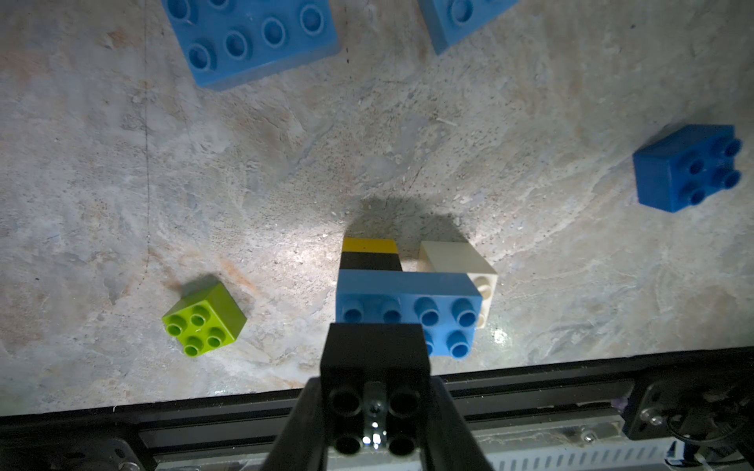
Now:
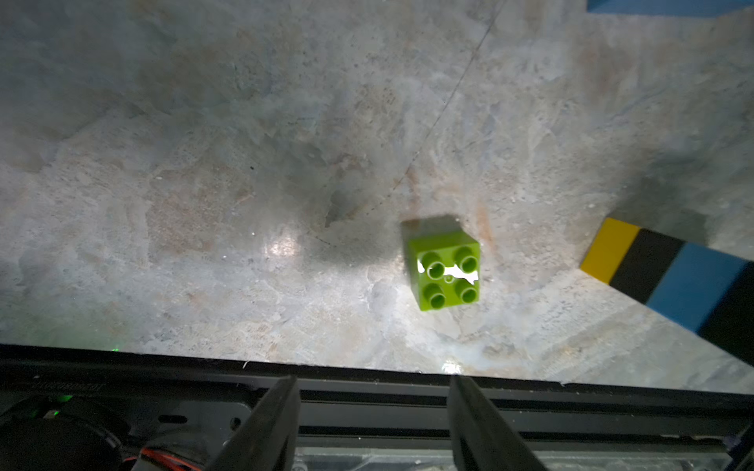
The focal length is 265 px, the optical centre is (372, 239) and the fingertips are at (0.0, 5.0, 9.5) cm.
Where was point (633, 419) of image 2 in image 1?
[485, 400]
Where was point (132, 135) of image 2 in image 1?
out of view
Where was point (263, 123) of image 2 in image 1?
[26, 248]
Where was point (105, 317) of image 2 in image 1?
[4, 394]
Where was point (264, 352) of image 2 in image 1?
[123, 398]
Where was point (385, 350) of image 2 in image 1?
[215, 381]
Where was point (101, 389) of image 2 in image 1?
[22, 442]
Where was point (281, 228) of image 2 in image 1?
[82, 313]
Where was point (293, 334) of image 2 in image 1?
[137, 382]
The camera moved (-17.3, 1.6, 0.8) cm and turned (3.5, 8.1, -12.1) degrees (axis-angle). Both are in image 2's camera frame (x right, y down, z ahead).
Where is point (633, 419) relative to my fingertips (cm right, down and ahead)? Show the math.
Same point in image 1: (485, 400)
Lens distortion: small
Corrected for the turn = (485, 400) rotated by (-3.5, -8.1, 12.1) degrees = (410, 432)
Shift in x = 410 - 633 = -223 px
Pixels from centre = 410 - 372 = 38 px
Depth = (focal length * move right - pixels from centre * move ahead) / shift = (265 * (-17.3) - 38 * 0.8) / (-223) = (-4584.5 - 30.4) / (-223) = -4614.9 / (-223) = 20.7 cm
Right of the camera: about 20.5 cm
Down from the camera: about 13.2 cm
From the fingertips = (right, down, depth) - fingertips = (20.5, 13.2, 20.7) - (0.0, 5.0, 9.5) = (20.5, 8.2, 11.2) cm
Between the fingers? no
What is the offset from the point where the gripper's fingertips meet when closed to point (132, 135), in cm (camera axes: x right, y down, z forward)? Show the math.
Same point in image 1: out of view, so can't triangulate
Estimated depth: about 11.4 cm
Right of the camera: about -10.4 cm
Down from the camera: about -4.2 cm
From the fingertips = (right, down, depth) - fingertips = (-10.4, -4.2, 11.4) - (0.0, 5.0, 9.5) = (-10.4, -9.2, 1.9) cm
Between the fingers? no
